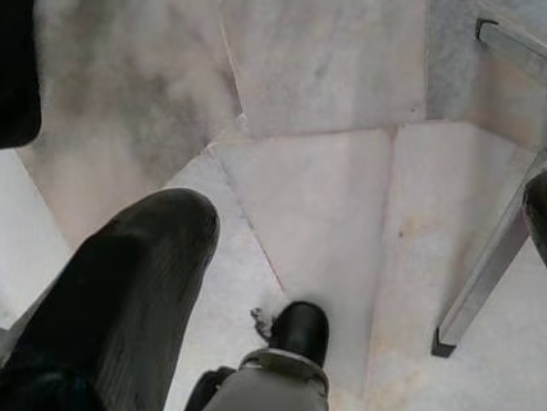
front-most of the marble floor at column 326, row 51, point column 203, row 208 - point column 203, row 208
distance camera to point column 450, row 53 - 61.2 cm
point column 273, row 163 camera depth - 64.0 cm
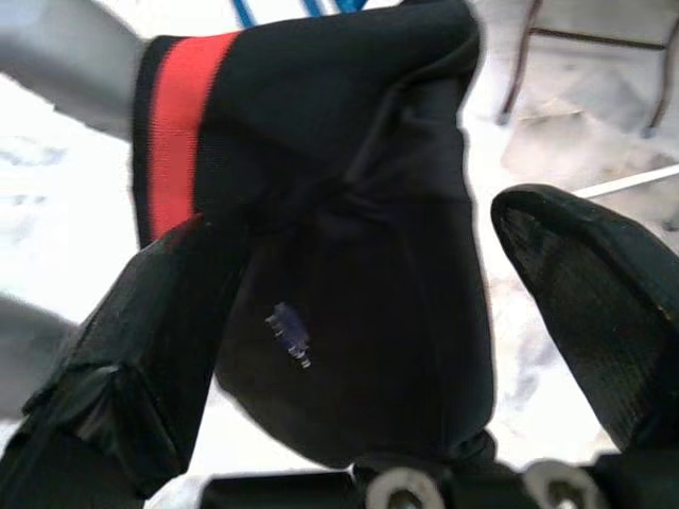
front-most of point column 108, row 39, the cloth at column 349, row 159 - the cloth at column 349, row 159
distance camera to point column 520, row 235 - 9.2 cm
point column 439, row 429 camera depth - 11.4 cm
